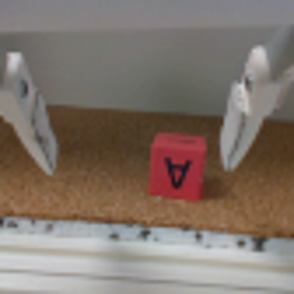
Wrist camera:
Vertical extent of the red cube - 3.6 cm.
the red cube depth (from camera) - 23.9 cm.
